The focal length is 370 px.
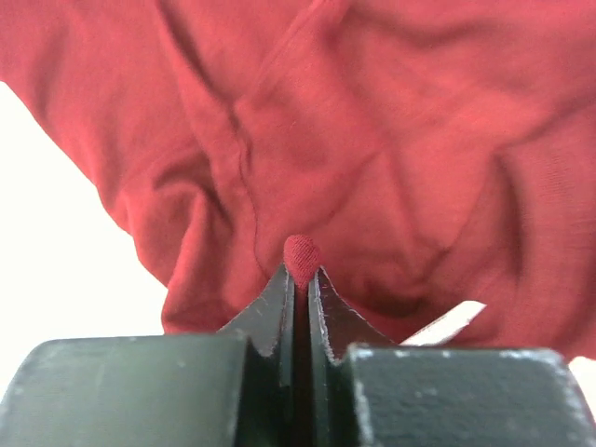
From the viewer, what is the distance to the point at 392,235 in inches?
6.54

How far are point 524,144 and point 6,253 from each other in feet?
0.919

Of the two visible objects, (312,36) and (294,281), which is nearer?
(294,281)

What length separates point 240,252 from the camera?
173mm

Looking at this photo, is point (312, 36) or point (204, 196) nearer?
point (312, 36)

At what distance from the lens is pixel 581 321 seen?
14.9cm

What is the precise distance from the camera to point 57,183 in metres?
0.201

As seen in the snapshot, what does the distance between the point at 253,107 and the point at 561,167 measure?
129 millimetres

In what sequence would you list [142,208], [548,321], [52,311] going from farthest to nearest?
[52,311] → [142,208] → [548,321]

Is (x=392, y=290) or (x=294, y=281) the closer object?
(x=294, y=281)

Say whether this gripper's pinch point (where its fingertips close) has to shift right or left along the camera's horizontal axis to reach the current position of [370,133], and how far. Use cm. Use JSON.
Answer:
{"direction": "right", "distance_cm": 3.0}

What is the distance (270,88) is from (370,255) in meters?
0.086

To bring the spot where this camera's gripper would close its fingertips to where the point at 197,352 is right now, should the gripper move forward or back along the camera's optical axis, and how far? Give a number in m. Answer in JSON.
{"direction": "back", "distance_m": 0.116}

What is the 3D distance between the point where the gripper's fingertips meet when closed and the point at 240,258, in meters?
0.038

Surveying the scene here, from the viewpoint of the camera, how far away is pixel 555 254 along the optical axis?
145 mm

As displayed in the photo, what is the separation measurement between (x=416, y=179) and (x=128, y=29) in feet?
0.496

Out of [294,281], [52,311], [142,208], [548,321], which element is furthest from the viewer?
[52,311]

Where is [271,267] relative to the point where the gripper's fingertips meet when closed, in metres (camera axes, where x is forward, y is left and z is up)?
(0.019, 0.014, 0.000)

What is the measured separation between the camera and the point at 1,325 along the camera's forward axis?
0.739 ft

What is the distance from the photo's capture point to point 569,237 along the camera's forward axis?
0.143 m

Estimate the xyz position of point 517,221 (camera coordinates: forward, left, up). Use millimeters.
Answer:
(154, -90, 3)

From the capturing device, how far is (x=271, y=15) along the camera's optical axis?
0.504ft

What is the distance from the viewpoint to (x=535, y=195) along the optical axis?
147 mm

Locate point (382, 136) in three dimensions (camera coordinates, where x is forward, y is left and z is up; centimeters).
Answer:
(16.2, -3.4, 4.1)

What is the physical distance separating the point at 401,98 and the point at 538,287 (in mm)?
97

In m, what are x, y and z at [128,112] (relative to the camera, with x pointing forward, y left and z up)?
(0.175, 0.086, 0.057)

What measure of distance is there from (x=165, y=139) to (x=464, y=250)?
148 mm
